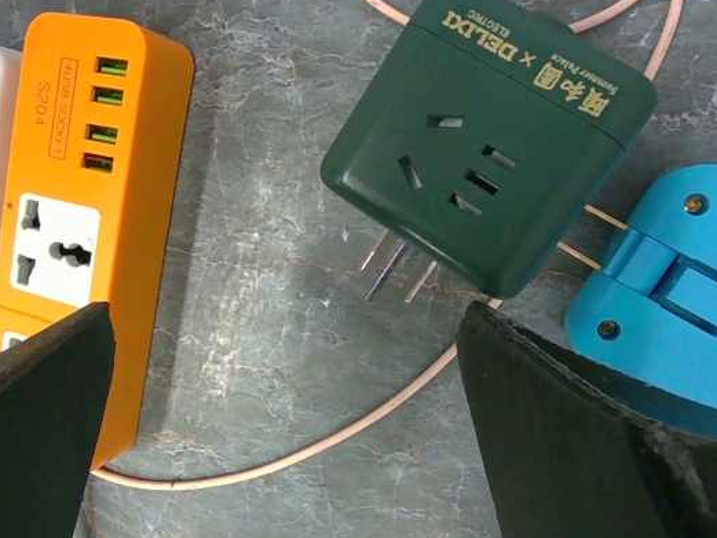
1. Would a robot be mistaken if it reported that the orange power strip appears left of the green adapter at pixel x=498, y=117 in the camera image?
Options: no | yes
no
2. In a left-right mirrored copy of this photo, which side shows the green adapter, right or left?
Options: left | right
left
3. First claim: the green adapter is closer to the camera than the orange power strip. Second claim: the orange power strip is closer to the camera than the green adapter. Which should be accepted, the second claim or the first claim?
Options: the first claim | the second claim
the first claim
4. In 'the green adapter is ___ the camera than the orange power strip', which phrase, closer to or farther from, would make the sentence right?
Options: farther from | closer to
closer to
